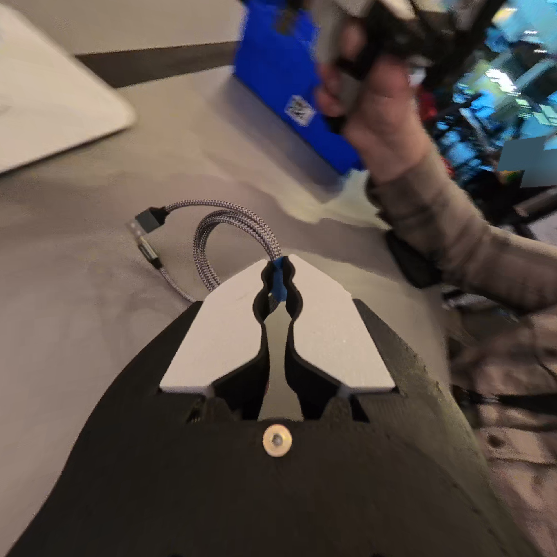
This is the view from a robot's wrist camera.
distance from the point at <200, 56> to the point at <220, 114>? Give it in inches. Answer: ~5.1 inches
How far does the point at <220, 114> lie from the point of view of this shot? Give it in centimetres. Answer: ~33.0 centimetres
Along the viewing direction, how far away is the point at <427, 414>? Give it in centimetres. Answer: ~5.7 centimetres
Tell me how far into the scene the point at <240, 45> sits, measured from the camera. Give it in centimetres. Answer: ~36.2 centimetres
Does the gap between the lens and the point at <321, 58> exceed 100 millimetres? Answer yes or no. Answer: yes
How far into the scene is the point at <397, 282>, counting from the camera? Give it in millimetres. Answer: ~389 millimetres
